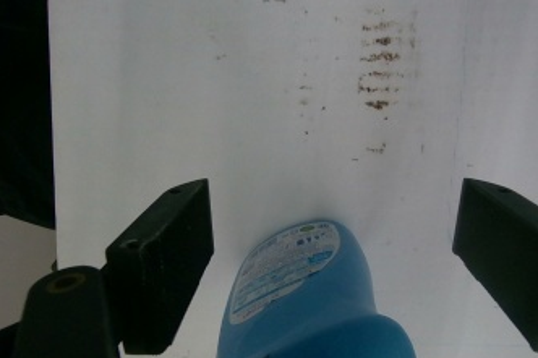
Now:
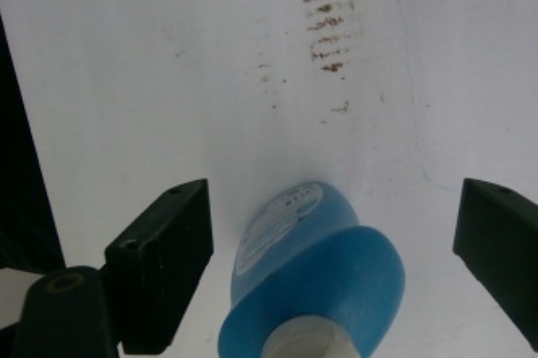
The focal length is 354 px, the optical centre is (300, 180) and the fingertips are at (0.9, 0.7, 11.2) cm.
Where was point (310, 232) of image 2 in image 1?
[319, 302]
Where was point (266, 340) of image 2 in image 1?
out of view
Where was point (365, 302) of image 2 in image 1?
out of view
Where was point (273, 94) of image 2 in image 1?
[308, 119]
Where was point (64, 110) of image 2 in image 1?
[88, 91]
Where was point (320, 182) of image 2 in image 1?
[337, 222]
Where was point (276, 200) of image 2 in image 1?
[287, 231]
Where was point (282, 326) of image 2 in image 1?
out of view
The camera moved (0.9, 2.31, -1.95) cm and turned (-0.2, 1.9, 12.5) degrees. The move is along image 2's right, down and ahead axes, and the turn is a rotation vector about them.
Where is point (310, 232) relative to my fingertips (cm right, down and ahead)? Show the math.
Same point in image 1: (319, 302)
Lens distortion: small
Without the rotation = (319, 302) rotated by (0.2, -1.9, -12.5) degrees = (333, 295)
Parallax in y = 295 - 232 = 63 px
Pixels from centre = 295 - 180 = 115 px
Depth = (focal length * move down - pixels from centre * move ahead) / parallax = (354 * 2.31 - 115 * (-1.95)) / 63 = (817.74 - (-224.25)) / 63 = 1041.99 / 63 = 16.5 cm
Right of the camera = (x - centre x) * depth / focal length = (310 - 300) * 16.5 / 354 = 0.5 cm
Down from the camera = (y - centre y) * depth / focal length = (232 - 180) * 16.5 / 354 = 2.4 cm
From the fingertips = (right, down, depth) - fingertips = (0.5, 2.4, 16.5) - (0.9, 0.7, 11.2) = (-0.4, 1.7, 5.3) cm
Would closing now pinch that exact spot? no
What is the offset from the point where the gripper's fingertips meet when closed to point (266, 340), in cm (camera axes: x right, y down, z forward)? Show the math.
Same point in image 1: out of view, so can't triangulate
Depth by eye ≈ 12.0 cm
Right of the camera = (x - centre x) * depth / focal length = (266 - 300) * 12.0 / 354 = -1.2 cm
Down from the camera = (y - centre y) * depth / focal length = (340 - 180) * 12.0 / 354 = 5.4 cm
From the fingertips = (right, down, depth) - fingertips = (-1.2, 5.4, 12.0) - (0.9, 0.7, 11.2) = (-2.1, 4.7, 0.8) cm
Would closing now pinch that exact spot? no
